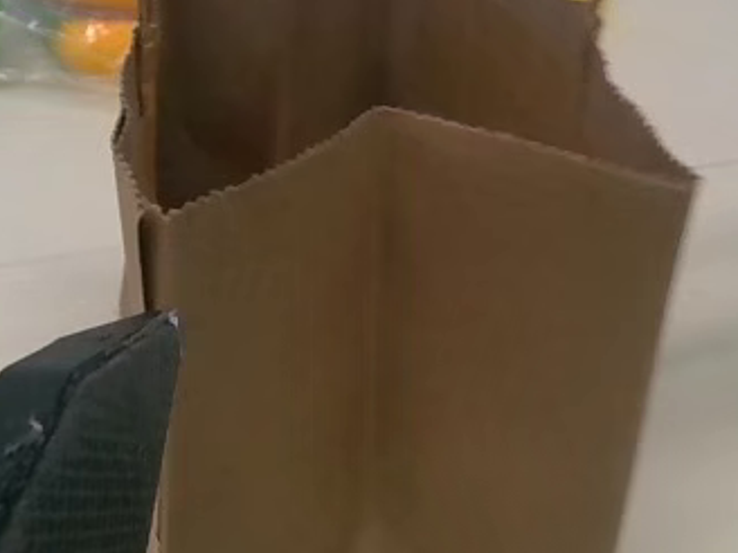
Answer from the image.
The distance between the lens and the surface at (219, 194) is 139 mm.
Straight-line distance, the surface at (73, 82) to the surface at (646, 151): 401 mm.
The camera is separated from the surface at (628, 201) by 154 mm.
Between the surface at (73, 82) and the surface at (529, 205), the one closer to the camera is the surface at (529, 205).
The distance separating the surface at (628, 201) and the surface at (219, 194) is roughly 70 mm.
